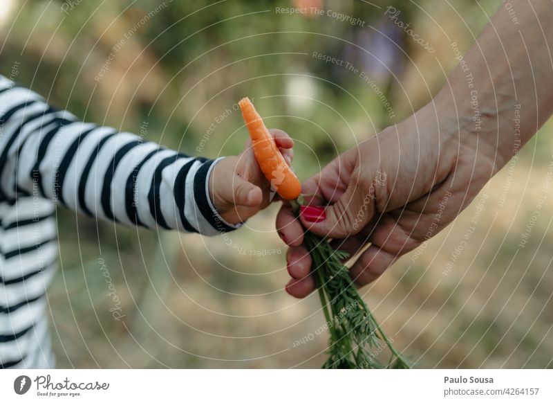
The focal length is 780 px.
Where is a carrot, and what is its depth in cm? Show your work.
Pixel: (269, 154)
Endpoints: (241, 99), (293, 199)
Size in pixels = sqrt((293 - 241)**2 + (199 - 99)**2) = 113 px
Actual size ~ 7.4 cm
Depth = focal length * actual size / size in pixels = 780 * 7.4 / 113 = 51.1 cm
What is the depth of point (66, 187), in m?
0.547
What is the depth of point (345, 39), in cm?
72.3
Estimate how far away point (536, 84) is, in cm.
55.1
